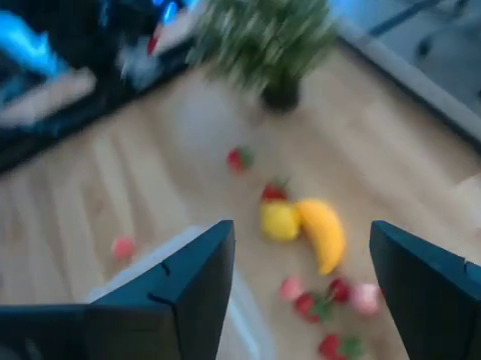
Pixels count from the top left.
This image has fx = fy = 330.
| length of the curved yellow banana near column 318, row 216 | 85 millimeters |
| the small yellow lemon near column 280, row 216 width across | 47 millimeters |
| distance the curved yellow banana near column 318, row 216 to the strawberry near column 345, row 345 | 139 millimeters |
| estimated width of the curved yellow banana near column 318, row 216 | 40 millimeters |
